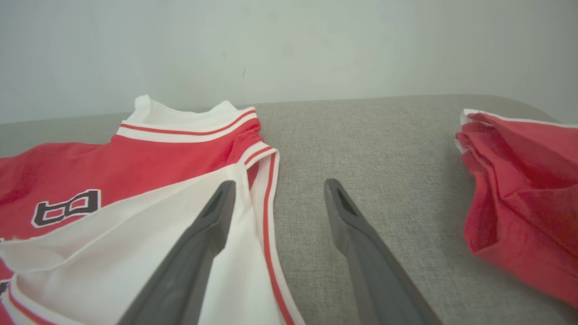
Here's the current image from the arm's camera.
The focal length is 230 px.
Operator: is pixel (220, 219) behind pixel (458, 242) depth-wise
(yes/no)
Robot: no
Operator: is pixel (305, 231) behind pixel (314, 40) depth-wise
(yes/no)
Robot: no
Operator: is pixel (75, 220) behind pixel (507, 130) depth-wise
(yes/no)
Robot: yes
